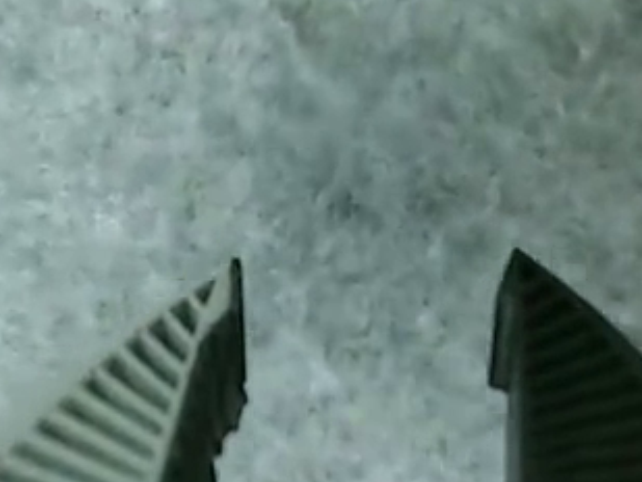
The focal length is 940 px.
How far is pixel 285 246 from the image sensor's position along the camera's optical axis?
13.6cm

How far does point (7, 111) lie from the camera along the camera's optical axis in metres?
0.134

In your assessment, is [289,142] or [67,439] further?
[289,142]

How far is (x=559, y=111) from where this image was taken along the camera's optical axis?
0.426 ft

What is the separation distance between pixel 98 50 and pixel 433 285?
58mm

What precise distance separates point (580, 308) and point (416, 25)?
4.4 centimetres

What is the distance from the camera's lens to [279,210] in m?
0.135

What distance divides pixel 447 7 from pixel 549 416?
5.8cm

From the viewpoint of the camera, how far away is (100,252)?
13.8 centimetres

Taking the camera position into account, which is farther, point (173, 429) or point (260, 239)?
point (260, 239)

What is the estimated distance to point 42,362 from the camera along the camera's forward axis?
0.468 ft

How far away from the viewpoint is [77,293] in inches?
5.50

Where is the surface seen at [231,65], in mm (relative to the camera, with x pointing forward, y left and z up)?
(130, 13, 24)

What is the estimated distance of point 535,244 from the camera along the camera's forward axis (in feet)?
0.443

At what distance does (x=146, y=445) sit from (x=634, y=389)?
49 millimetres

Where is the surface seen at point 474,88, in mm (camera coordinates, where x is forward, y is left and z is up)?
(129, -21, 21)

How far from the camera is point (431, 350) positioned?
0.139m

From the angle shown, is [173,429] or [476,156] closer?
[173,429]

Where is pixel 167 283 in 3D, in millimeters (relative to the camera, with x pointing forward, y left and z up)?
(138, 22, -6)
